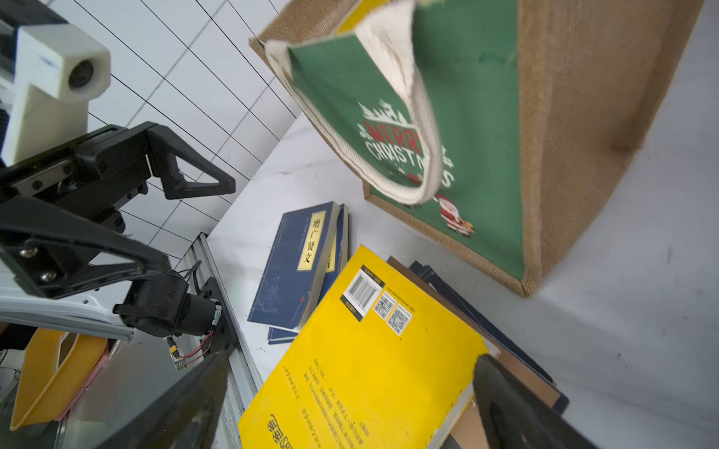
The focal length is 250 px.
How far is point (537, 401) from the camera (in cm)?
7.0
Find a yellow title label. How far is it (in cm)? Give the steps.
Pixel: (318, 217)
Edges: (304, 270), (320, 211)
Size in the image = √((320 − 304)² + (270 − 211)²) = 61 px
Actual size ≈ 9.1 cm
Distance = focal length × actual size / size in the image = 250 × 9.1 / 61 = 37.3 cm
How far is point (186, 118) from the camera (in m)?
0.59
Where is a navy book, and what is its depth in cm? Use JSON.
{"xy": [290, 284], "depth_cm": 37.1}
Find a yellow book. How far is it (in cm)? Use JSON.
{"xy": [368, 382], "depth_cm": 19.2}
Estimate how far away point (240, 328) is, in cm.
44.0
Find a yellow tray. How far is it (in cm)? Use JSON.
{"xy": [71, 360], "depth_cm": 60.1}
